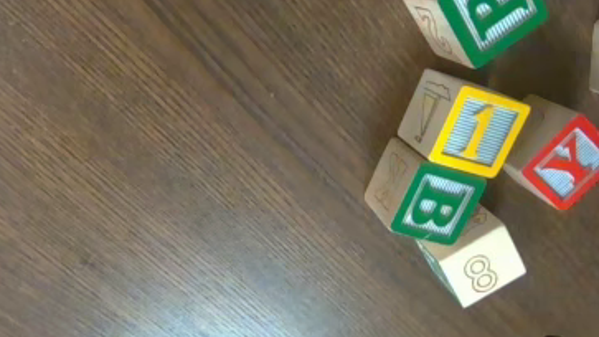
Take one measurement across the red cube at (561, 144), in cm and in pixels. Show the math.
True size: about 3.3 cm
Edge pixels: (528, 189), (583, 115)
Apparent size = sqrt((583 - 528)^2 + (189 - 115)^2) = 92 px
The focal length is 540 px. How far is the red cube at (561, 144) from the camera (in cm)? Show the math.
Distance from the camera = focal length * true size / apparent size = 540 * 3.3 / 92 = 19.4 cm
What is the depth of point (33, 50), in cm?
19.6
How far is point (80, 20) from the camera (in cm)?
19.3
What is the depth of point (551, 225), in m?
0.25
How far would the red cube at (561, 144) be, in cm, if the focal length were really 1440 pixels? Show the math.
Distance from the camera = focal length * true size / apparent size = 1440 * 3.3 / 92 = 51.7 cm
